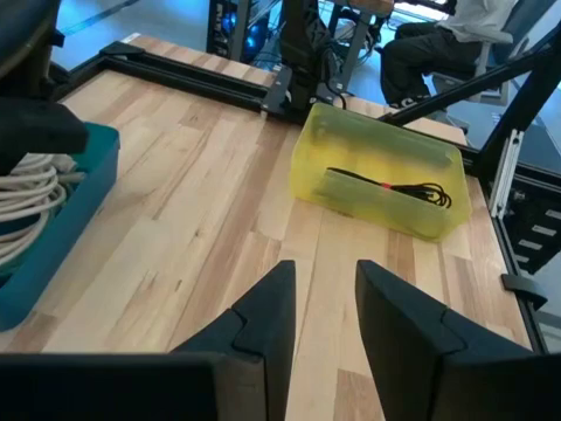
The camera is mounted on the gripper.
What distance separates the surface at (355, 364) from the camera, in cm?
around 38.0 centimetres
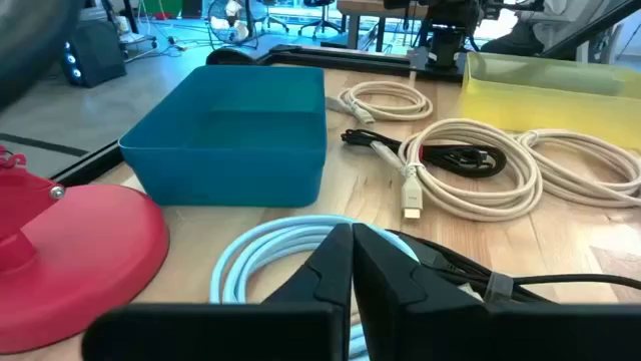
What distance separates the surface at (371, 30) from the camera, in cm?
around 286.1 centimetres
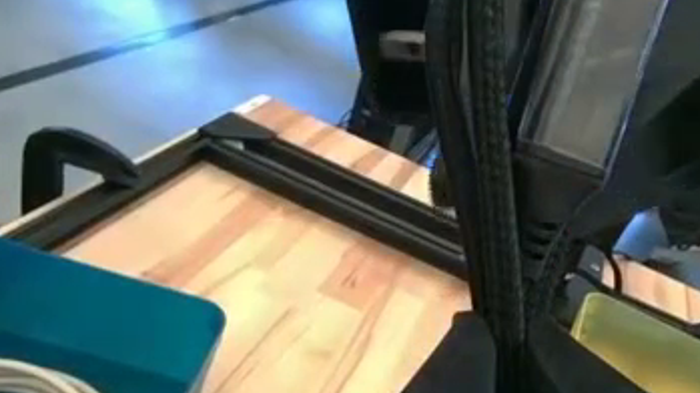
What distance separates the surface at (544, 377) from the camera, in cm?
around 7.8 centimetres
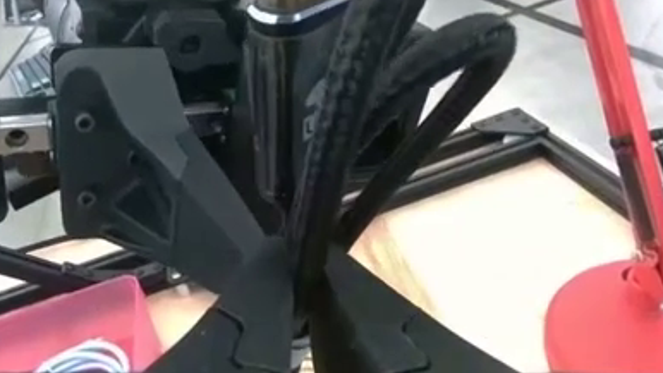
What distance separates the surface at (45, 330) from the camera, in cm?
around 53.1 centimetres
